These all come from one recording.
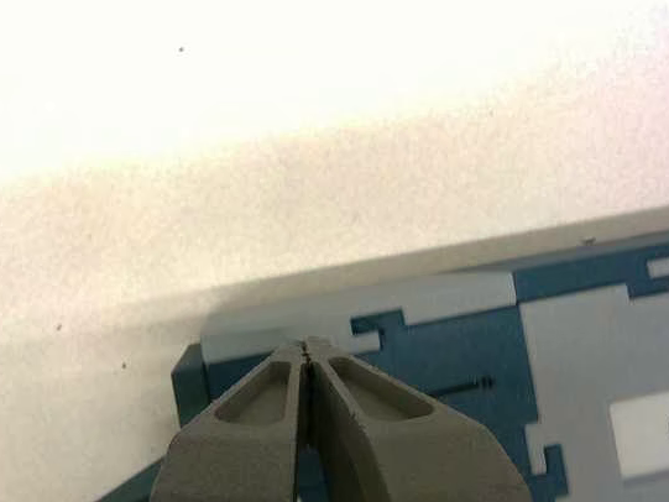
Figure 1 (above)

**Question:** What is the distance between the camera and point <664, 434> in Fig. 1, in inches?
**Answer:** 7.2in

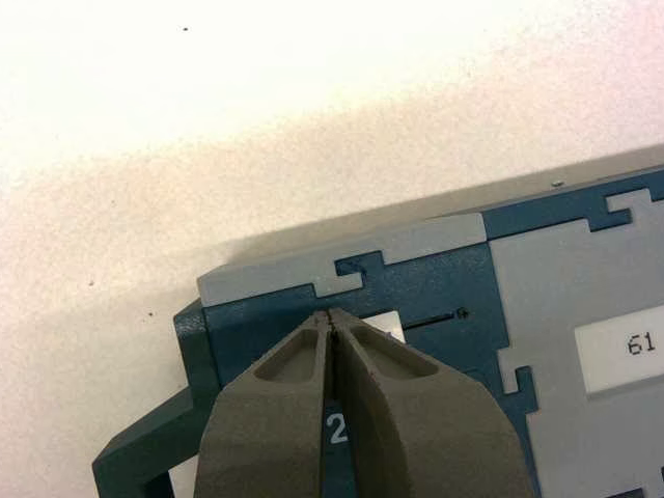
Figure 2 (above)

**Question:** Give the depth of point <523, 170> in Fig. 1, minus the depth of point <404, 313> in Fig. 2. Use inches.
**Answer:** 4.8in

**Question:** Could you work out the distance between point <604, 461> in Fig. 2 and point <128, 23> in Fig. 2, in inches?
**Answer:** 11.2in

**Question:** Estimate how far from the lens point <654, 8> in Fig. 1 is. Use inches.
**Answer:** 11.6in

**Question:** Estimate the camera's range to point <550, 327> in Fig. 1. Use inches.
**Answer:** 7.0in

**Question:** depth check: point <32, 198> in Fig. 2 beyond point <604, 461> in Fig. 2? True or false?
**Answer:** true

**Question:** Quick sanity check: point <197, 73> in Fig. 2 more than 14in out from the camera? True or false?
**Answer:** false

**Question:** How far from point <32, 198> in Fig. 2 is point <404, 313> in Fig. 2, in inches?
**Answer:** 7.6in

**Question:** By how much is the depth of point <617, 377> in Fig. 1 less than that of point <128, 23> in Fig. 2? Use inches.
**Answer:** 1.7in

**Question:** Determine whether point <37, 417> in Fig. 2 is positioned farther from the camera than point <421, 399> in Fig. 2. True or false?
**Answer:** true

